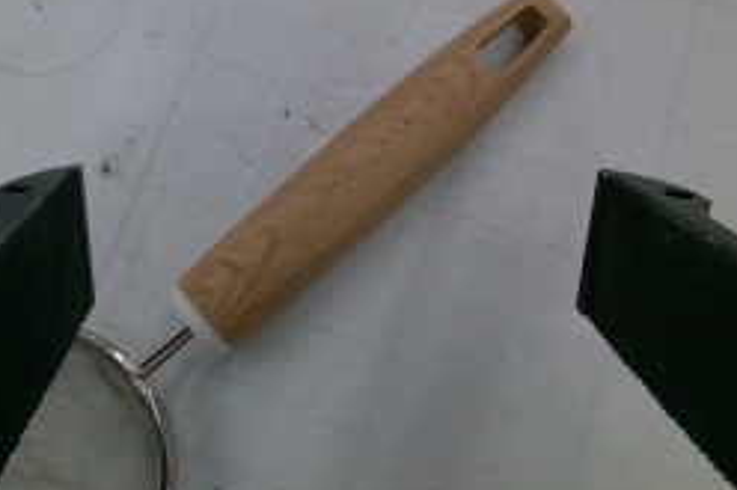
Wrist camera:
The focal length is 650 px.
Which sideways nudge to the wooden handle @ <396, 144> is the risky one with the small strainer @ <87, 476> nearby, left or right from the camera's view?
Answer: Left.
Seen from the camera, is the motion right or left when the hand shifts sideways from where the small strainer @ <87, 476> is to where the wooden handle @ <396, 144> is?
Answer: Right.
